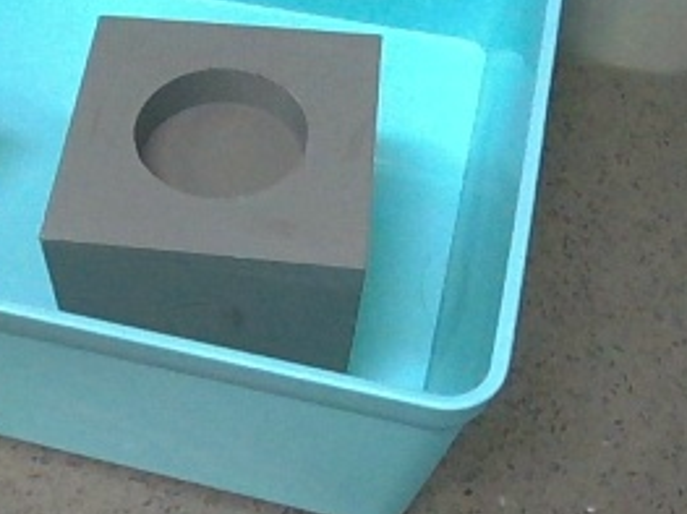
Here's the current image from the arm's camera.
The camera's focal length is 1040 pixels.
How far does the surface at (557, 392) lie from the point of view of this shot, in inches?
That's 14.2 inches.
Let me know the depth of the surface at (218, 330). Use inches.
I'd estimate 12.2 inches.
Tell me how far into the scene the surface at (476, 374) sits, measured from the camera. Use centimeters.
Depth: 25.5 centimeters.
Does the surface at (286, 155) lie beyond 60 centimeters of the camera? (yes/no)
No
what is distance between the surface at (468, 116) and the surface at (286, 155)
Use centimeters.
The distance is about 13.1 centimeters.
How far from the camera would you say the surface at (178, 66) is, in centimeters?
The depth is 32.3 centimeters.
